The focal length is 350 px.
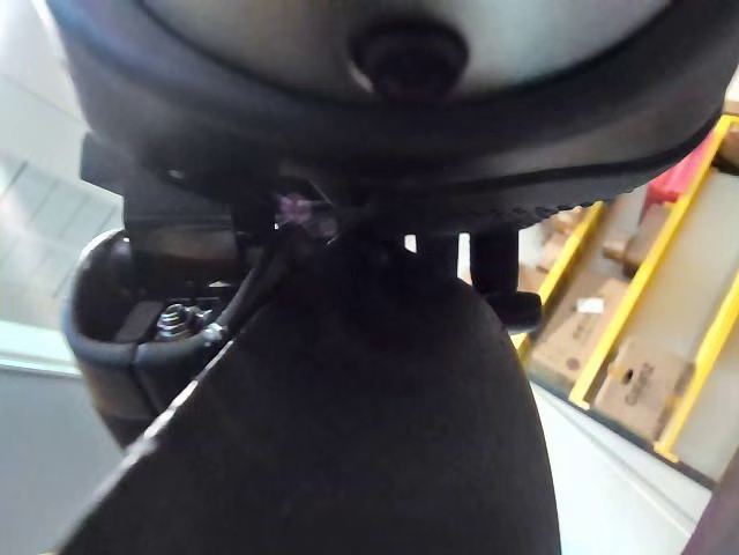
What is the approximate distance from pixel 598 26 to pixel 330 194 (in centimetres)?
4.4

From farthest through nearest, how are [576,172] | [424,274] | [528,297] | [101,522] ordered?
[528,297]
[424,274]
[576,172]
[101,522]

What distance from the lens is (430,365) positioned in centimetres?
7.1

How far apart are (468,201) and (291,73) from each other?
0.037m

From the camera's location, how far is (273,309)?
6.5 cm

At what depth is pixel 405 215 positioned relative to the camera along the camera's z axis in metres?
0.072

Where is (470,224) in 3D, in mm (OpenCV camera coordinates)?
(21, -13, 78)

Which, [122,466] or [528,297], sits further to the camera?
[528,297]

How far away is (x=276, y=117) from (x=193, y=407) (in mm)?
43

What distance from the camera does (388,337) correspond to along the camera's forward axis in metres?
0.071

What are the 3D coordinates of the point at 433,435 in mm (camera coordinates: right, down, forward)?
(10, 27, 62)

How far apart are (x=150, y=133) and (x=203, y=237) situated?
2.1cm

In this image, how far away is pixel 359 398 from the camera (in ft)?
0.197

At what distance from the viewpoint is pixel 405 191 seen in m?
0.061

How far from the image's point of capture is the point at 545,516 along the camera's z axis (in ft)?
0.223

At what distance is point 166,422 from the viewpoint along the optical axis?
0.046m

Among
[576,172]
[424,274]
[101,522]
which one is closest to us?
[101,522]

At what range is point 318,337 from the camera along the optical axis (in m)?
0.065

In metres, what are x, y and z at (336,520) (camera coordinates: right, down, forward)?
(-0.006, 0.033, 0.049)

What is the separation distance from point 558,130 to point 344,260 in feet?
0.155

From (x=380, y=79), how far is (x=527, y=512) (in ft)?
0.252

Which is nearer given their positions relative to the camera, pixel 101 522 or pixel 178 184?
pixel 101 522
